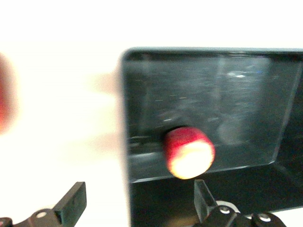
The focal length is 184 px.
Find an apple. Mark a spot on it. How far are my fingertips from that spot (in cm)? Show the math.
Where the fingertips would meet: at (141, 184), depth ≈ 16.4 cm
Apple: at (190, 153), depth ≈ 25.6 cm
Ahead = object depth - fingertip depth = 25.6 - 16.4 = 9.2 cm
Right of the fingertips ≈ 6.2 cm
Down from the fingertips ≈ -1.0 cm
Distance = √(ahead² + right² + down²) = √(9.2² + 6.2² + (-1.0)²) = 11.1 cm
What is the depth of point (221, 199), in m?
0.311
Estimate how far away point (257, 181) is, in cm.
34.4
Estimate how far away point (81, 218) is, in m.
0.342
